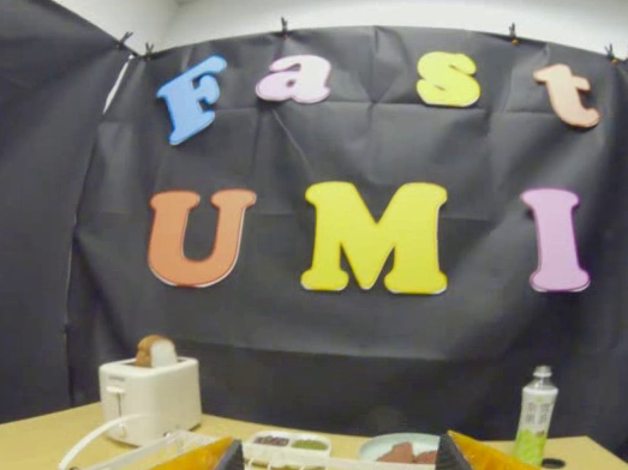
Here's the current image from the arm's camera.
**Of the white toaster @ (151,391) and the green bottle @ (537,413), which lies nearer to the camera?**
That's the green bottle.

**Tell me if the point at (154,148) is farther away than the point at (348,377). Reply YES or NO.**
YES.

**I need to know: is the point at (503,435) over 2 m from the camera? Reply YES or NO.**
NO.

**Give the depth of the point at (369,308) relative to the camera.**
I'd estimate 0.885 m.

